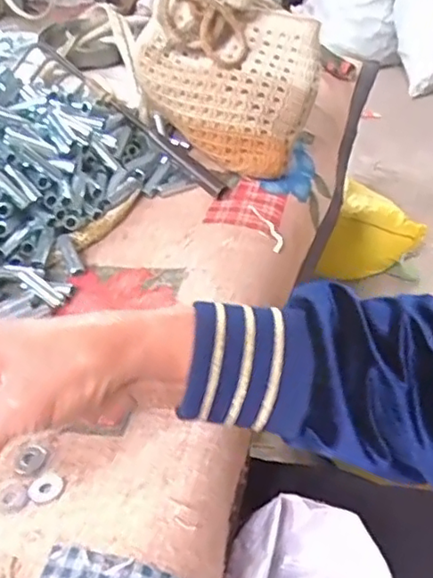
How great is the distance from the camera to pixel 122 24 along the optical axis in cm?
83.3

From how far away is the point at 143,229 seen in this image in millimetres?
566

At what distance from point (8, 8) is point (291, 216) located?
2312 millimetres

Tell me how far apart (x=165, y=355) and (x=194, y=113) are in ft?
1.20

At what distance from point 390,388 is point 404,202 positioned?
4.560 feet

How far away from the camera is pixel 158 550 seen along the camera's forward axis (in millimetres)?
336

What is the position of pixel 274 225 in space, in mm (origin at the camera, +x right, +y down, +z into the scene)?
(55, -60, 569)

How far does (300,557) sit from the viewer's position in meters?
0.44

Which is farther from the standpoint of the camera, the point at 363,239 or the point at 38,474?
the point at 363,239

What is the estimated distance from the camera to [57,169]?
0.56 meters

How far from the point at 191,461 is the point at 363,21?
190.3 cm

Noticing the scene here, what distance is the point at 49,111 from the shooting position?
585 millimetres

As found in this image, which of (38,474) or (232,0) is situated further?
(232,0)

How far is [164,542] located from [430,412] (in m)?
0.16

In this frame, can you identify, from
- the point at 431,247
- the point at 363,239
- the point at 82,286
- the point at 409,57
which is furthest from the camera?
the point at 409,57

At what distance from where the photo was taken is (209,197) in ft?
1.94

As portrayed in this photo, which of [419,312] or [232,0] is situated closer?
[419,312]

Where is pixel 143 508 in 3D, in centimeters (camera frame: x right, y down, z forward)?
(-4.0, 12.2, 35.1)

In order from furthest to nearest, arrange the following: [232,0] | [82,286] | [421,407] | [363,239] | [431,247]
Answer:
1. [431,247]
2. [363,239]
3. [232,0]
4. [82,286]
5. [421,407]

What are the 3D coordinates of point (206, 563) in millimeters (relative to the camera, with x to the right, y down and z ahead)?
(-5, 152, 350)

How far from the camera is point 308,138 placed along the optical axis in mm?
693

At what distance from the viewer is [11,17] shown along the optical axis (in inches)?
97.00

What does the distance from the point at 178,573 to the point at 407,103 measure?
192.6cm
